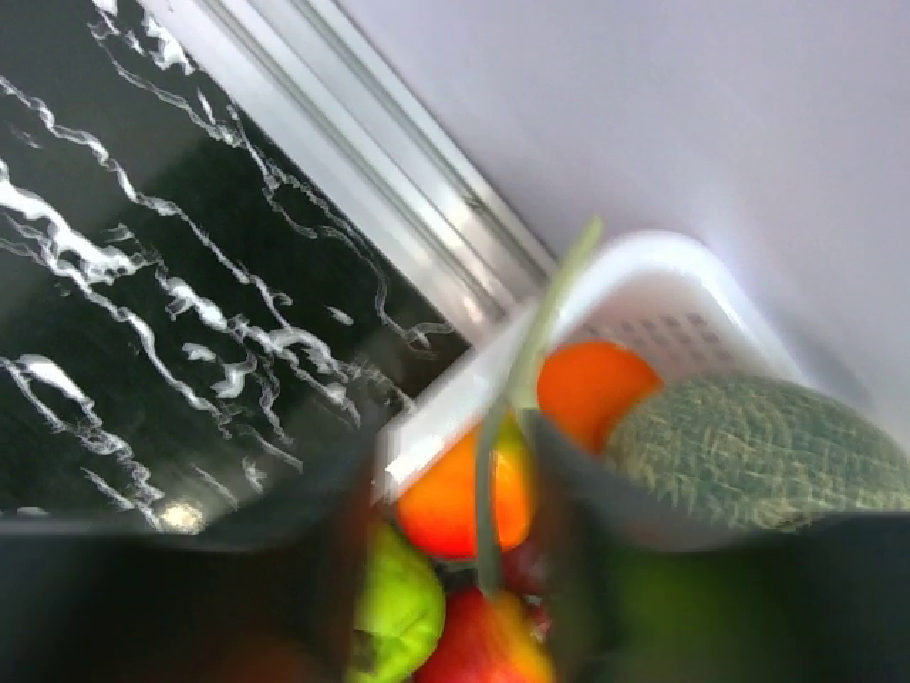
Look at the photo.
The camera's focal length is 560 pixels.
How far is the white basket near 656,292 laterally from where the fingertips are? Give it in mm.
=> That's 79 mm to the right.
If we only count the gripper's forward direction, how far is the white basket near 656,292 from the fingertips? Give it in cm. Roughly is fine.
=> 8 cm forward.
